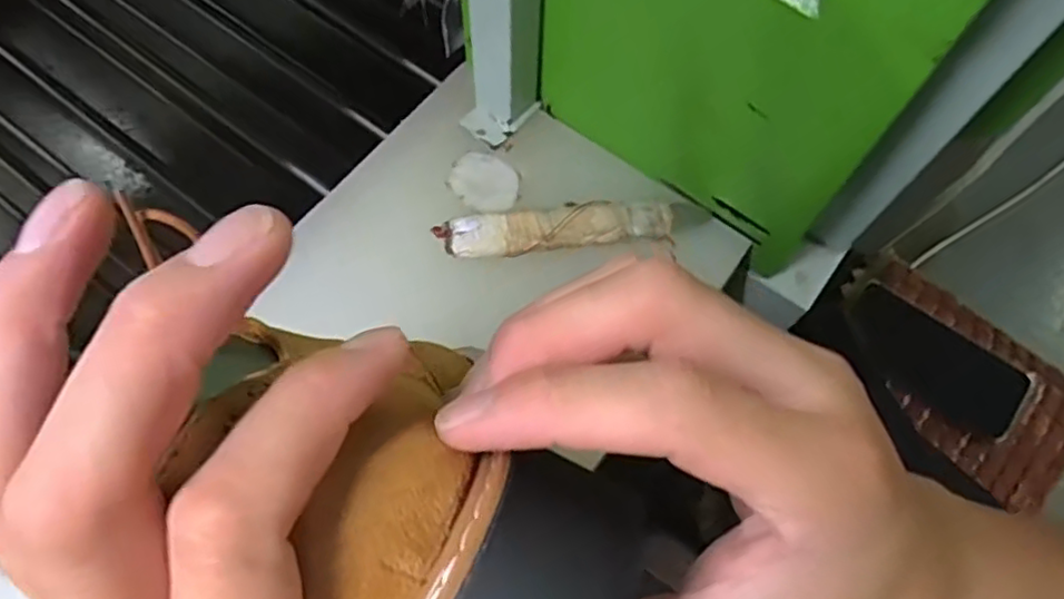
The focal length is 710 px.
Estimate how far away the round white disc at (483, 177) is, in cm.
46.3
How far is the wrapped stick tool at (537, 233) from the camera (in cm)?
44.6
